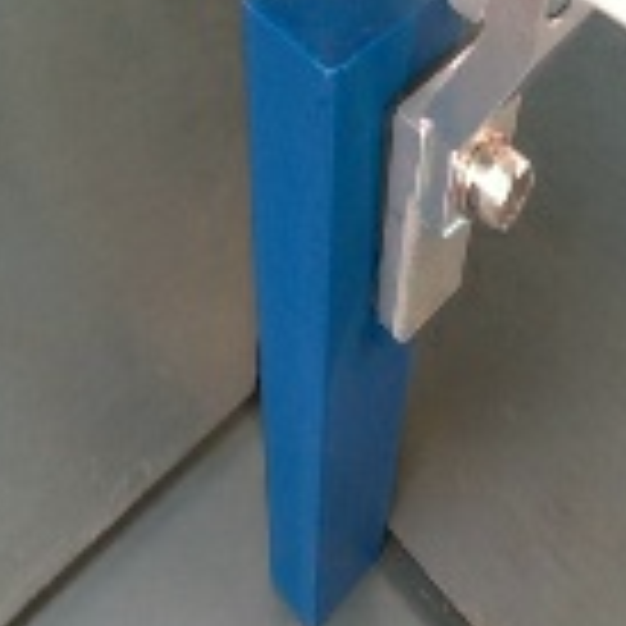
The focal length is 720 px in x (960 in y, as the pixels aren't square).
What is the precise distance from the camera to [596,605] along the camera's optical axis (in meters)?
0.187

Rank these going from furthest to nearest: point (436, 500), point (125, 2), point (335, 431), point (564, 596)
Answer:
1. point (125, 2)
2. point (436, 500)
3. point (564, 596)
4. point (335, 431)

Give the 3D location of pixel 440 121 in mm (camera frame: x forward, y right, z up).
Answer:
(121, 21, 24)

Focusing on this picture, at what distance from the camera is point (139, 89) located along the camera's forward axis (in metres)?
0.238

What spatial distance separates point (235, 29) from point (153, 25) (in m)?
0.030

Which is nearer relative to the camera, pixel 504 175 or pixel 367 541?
pixel 504 175

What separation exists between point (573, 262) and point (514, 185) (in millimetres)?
91

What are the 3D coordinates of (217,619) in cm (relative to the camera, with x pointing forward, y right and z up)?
(21.8, -3.0, -7.2)

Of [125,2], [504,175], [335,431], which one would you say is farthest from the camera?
[125,2]

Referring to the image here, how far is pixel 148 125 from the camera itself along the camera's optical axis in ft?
0.784

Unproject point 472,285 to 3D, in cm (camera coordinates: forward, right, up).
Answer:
(21.5, 4.8, 0.6)

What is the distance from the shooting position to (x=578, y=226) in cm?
20.0

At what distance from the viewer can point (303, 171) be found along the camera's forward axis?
0.135 metres

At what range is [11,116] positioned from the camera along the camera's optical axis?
0.217 meters

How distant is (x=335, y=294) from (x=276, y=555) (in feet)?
0.292

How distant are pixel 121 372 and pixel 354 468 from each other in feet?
0.286

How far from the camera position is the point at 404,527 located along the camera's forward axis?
219 mm

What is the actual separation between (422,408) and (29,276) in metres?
0.123

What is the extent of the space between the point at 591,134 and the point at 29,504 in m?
0.183

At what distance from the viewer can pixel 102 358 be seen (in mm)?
229

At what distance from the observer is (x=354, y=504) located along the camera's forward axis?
0.197 m

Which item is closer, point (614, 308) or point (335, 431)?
point (335, 431)

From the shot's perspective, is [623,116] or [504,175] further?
[623,116]
